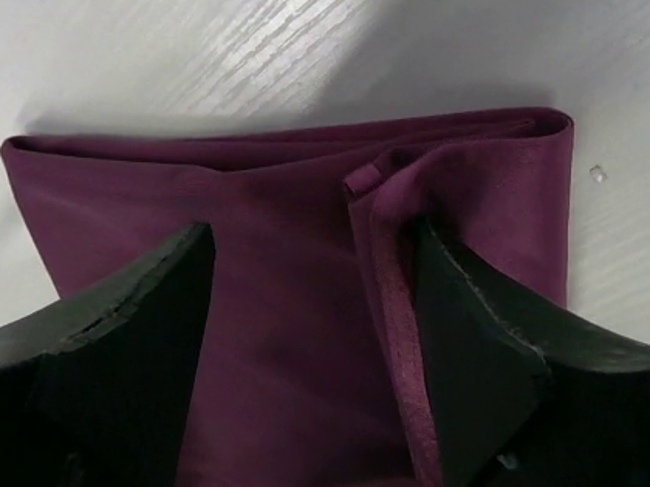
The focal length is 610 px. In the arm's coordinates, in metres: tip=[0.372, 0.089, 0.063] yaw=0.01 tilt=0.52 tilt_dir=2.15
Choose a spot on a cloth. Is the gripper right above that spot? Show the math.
Cloth: at (283, 289)
Spot straight below the gripper: (340, 187)
Offset right in the image ≈ -0.021 m
Offset up in the image ≈ -0.045 m
Image right, in the arm's axes = (cos(yaw), sin(yaw)) = (cos(0.01), sin(0.01)) = (1.000, 0.010)
Image up, in the arm's axes = (-sin(yaw), cos(yaw)) = (-0.010, 1.000)
Move = offset right × image right + offset up × image up = -0.021 × (1.000, 0.010) + (-0.045) × (-0.010, 1.000) = (-0.021, -0.045) m
Goal = tip + move = (0.372, 0.089) + (-0.021, -0.045) = (0.351, 0.044) m
Distance to move = √((-0.021)² + (-0.045)²) = 0.050 m
Lined up (within 0.02 m)? 0.050 ≥ 0.02, so no
